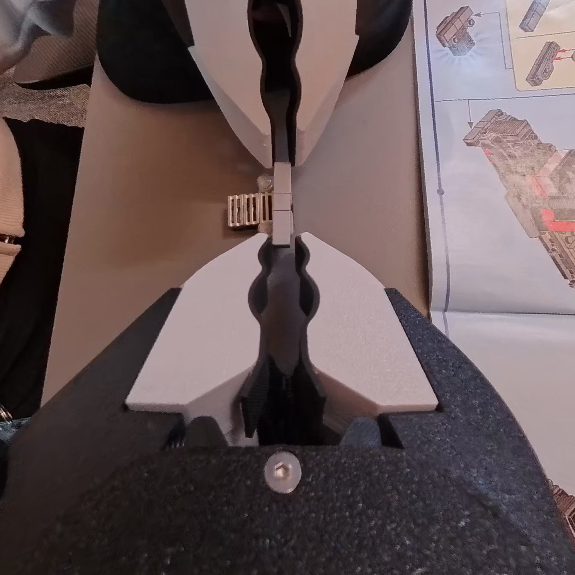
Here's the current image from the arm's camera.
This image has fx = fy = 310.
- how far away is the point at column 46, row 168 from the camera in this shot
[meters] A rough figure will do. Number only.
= 0.25
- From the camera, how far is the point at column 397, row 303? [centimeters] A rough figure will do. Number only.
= 9
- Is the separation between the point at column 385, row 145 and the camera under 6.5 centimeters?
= No.
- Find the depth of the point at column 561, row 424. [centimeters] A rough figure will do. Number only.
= 13
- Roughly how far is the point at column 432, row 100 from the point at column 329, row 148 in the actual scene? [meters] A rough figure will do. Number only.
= 0.06
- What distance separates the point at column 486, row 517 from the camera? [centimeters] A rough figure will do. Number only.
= 5
